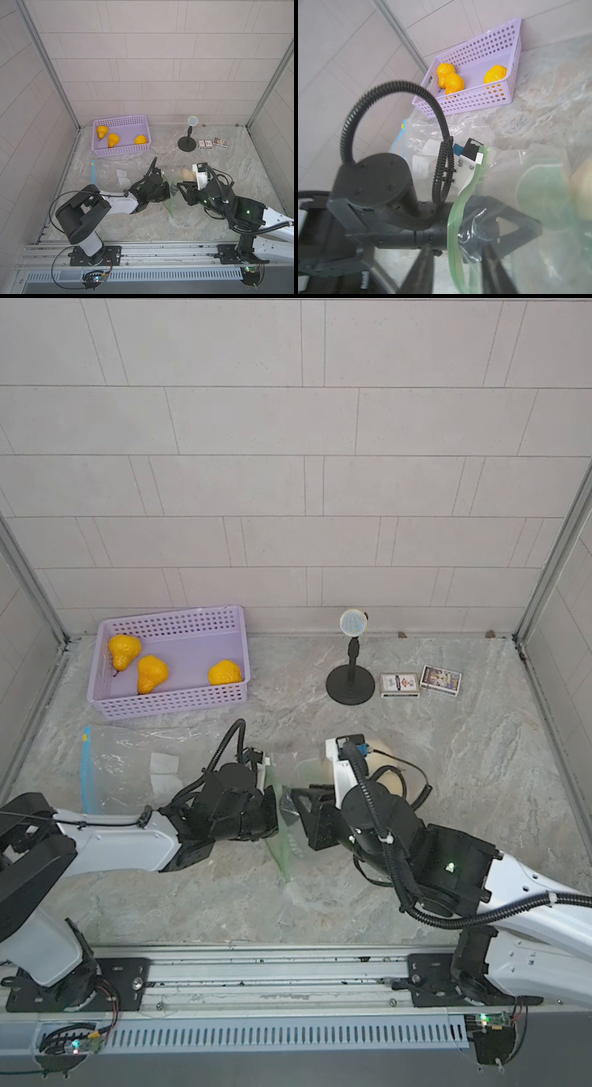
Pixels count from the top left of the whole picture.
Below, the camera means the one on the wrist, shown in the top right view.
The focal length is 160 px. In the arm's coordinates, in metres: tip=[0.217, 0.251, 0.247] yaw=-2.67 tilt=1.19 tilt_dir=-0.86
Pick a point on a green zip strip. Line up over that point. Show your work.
Green zip strip: pixel (455, 229)
Going straight down, the gripper lands at: (535, 276)
Gap right in the picture ≈ -0.044 m
Gap up in the picture ≈ 0.033 m
Picture right, in the arm's axes = (cos(yaw), sin(yaw)) = (cos(-2.67), sin(-2.67)) = (-0.891, -0.454)
Picture up, in the arm's axes = (-sin(yaw), cos(yaw)) = (0.454, -0.891)
Move = gap right * picture right + gap up * picture up = -0.044 * (-0.891, -0.454) + 0.033 * (0.454, -0.891) = (0.054, -0.009) m
Target = tip + move = (0.217, 0.251) + (0.054, -0.009) = (0.271, 0.242) m
Distance to move = sqrt(0.054^2 + (-0.009)^2) = 0.055 m
Lined up before moving (within 0.02 m)? 0.055 >= 0.02, so no
